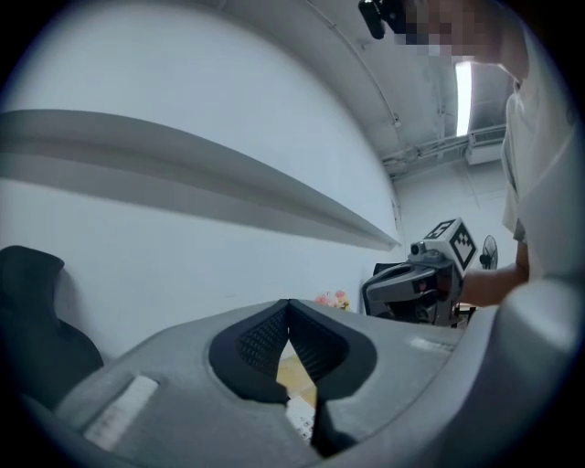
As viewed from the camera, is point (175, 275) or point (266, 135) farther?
point (266, 135)

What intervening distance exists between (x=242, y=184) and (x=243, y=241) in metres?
0.217

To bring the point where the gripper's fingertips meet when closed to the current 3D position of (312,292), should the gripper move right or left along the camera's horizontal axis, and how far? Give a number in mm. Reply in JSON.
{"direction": "right", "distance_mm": 101}

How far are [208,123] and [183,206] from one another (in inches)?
9.81

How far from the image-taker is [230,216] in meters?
0.459

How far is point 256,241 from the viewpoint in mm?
512

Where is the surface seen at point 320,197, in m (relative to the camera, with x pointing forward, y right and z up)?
(0.590, 0.130, 0.154)

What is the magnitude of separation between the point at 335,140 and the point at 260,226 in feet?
2.408

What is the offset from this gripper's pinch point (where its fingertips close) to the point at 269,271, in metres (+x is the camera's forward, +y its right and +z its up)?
(0.421, -0.093, -0.098)

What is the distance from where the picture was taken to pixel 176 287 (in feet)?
1.045

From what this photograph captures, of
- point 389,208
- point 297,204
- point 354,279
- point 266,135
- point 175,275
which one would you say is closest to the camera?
point 175,275

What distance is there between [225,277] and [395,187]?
3.557m

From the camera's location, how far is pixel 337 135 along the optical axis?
32.39 inches

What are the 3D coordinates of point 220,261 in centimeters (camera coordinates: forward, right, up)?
(41.7, -22.8, -9.5)

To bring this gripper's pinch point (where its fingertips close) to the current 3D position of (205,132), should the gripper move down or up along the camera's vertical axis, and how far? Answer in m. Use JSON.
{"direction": "up", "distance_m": 0.301}

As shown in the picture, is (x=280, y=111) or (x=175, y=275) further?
(x=280, y=111)

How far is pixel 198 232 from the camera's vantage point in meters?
0.385

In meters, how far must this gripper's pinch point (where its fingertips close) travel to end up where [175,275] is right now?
0.408

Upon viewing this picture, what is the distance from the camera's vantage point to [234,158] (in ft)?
1.132

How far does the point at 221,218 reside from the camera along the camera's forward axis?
0.437 metres

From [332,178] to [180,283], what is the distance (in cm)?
73.2

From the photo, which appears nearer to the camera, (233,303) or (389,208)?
(233,303)

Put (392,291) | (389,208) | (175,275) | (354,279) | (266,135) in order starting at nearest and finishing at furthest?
1. (392,291)
2. (175,275)
3. (266,135)
4. (354,279)
5. (389,208)

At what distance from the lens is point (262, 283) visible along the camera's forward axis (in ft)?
1.655

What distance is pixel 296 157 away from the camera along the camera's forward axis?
47.5cm

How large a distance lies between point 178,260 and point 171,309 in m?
0.149

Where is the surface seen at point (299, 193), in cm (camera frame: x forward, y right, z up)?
(56.1, 3.6, 16.5)
